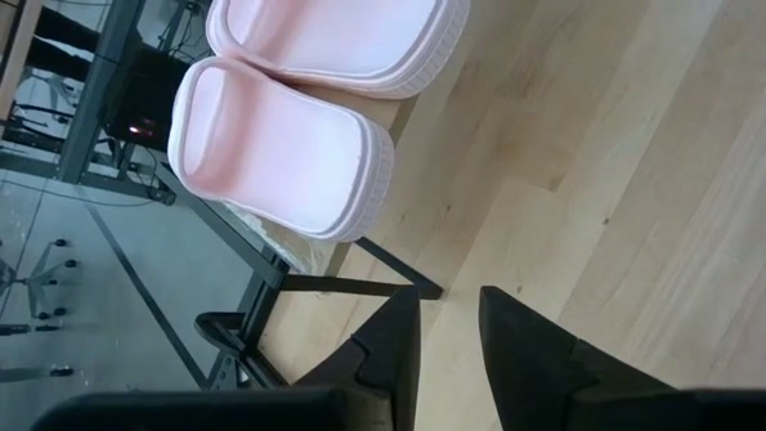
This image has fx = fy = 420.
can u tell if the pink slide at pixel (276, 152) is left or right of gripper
Easy: left.
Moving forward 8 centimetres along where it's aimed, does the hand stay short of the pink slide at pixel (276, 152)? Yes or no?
yes
